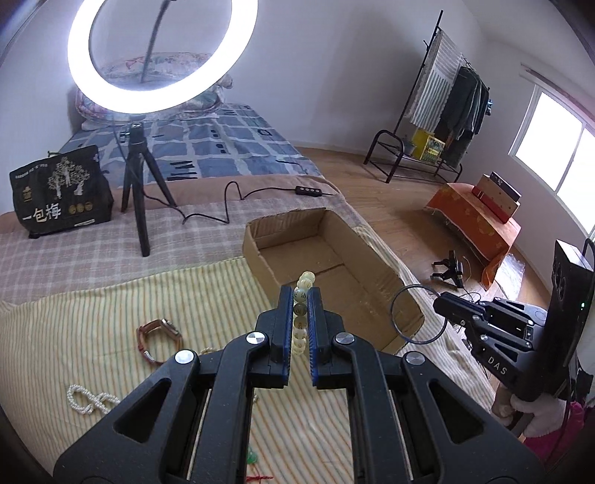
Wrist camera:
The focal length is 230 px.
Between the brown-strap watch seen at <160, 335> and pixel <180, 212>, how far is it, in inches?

9.5

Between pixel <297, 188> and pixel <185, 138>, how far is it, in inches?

19.0

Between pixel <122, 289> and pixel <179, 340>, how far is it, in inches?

4.8

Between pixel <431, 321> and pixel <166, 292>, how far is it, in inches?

17.3

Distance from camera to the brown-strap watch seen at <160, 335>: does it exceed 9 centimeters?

yes

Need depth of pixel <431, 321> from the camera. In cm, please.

35.1

